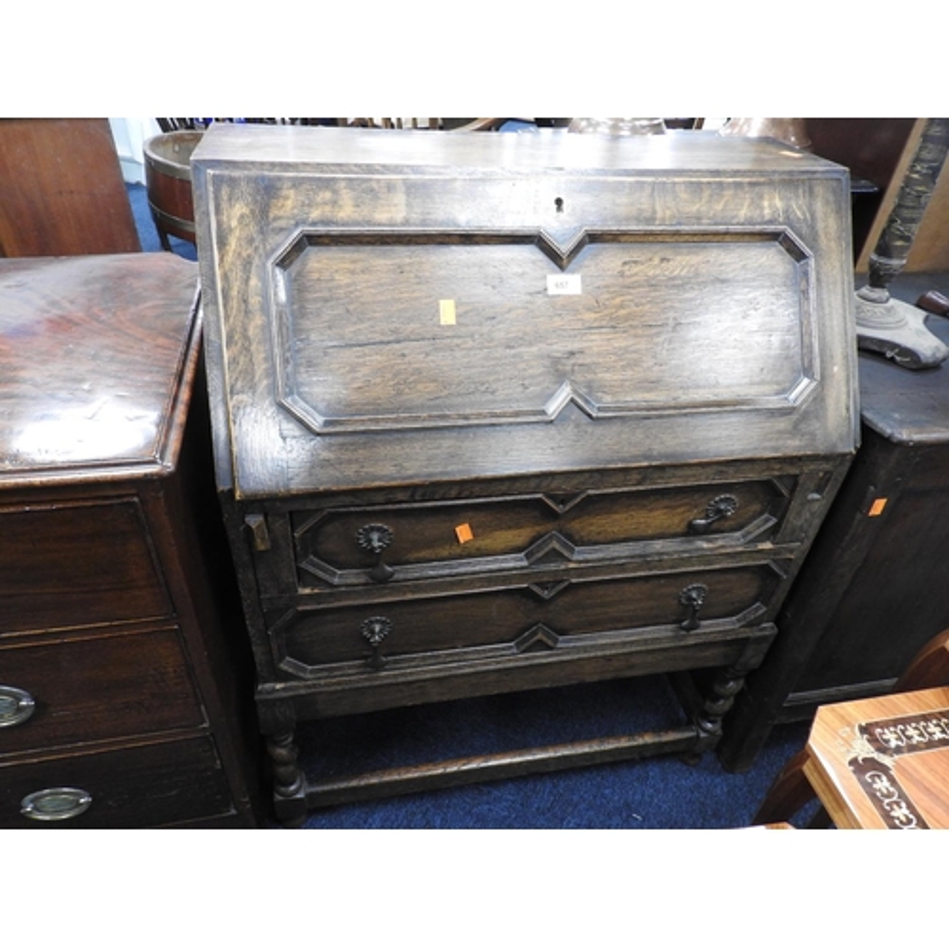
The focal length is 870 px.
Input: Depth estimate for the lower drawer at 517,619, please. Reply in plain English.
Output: Somewhere near 1121 millimetres.
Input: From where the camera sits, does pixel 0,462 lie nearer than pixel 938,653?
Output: yes
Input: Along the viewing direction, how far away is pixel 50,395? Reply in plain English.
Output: Its depth is about 900 millimetres.
